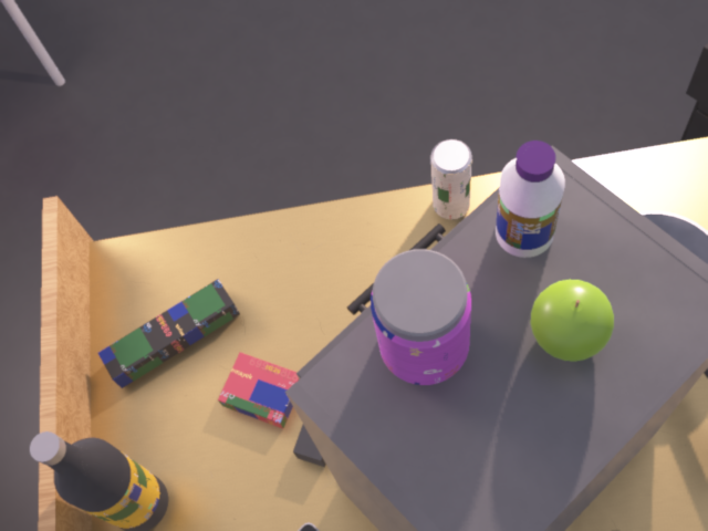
depth at point (500, 121) ... 244.4 centimetres.
depth at the bottle near (529, 200) ... 71.7 centimetres.
depth at the box near (259, 389) ... 118.8 centimetres.
depth at point (500, 290) ... 78.9 centimetres.
